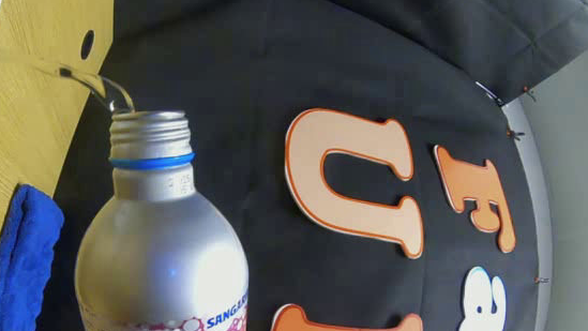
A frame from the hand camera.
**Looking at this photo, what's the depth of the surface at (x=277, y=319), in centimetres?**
45.8 cm

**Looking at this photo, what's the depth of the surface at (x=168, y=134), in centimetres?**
8.9 cm

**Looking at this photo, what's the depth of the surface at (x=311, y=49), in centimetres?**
65.6 cm

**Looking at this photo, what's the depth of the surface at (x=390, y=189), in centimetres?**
62.3 cm

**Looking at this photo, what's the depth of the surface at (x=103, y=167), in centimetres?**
43.5 cm

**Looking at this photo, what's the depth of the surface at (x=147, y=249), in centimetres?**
8.1 cm

